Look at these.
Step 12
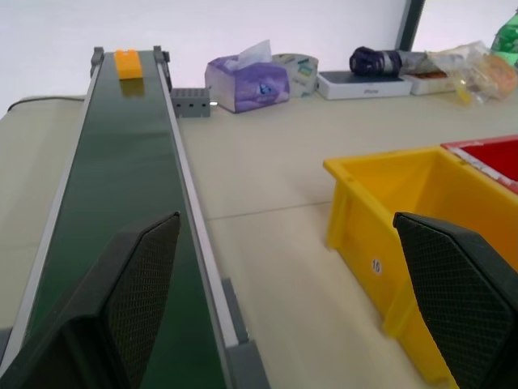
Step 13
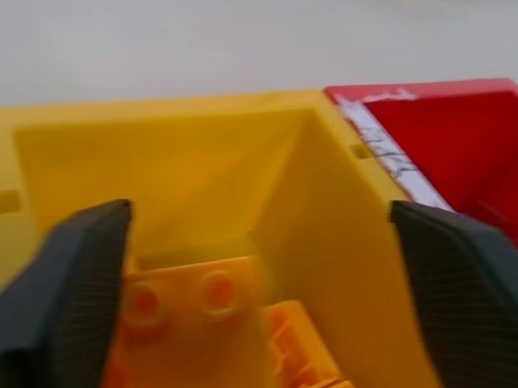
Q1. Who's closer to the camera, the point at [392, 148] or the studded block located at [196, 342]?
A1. The nearer to the camera, of the point at [392, 148] and the studded block located at [196, 342], is the studded block located at [196, 342].

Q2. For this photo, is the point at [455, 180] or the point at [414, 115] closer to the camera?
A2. Of the point at [455, 180] and the point at [414, 115], the one in front from the camera's view is the point at [414, 115].

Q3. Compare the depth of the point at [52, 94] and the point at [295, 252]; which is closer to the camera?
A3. Between the point at [52, 94] and the point at [295, 252], the lens is nearest to the point at [295, 252].

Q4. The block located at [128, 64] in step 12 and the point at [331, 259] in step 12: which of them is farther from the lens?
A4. From the camera's viewpoint, the farther of the block located at [128, 64] in step 12 and the point at [331, 259] in step 12 is the block located at [128, 64] in step 12.

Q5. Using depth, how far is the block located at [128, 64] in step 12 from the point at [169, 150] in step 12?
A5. The actual distance between the block located at [128, 64] in step 12 and the point at [169, 150] in step 12 is close to 25.8 centimetres.

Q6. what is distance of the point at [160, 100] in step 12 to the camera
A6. The camera sees the point at [160, 100] in step 12 at a depth of 36.5 centimetres.

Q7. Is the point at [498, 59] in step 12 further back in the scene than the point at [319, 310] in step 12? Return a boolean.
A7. True

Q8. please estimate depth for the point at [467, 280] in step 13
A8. The z-distance from the camera to the point at [467, 280] in step 13 is 7.5 centimetres.

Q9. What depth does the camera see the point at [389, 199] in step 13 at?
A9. The camera sees the point at [389, 199] in step 13 at a depth of 14.9 centimetres.

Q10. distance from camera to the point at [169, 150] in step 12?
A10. Looking through the camera, the point at [169, 150] in step 12 is about 26.5 centimetres away.

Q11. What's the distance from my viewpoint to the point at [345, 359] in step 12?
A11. From the lens, the point at [345, 359] in step 12 is about 19.7 centimetres away.

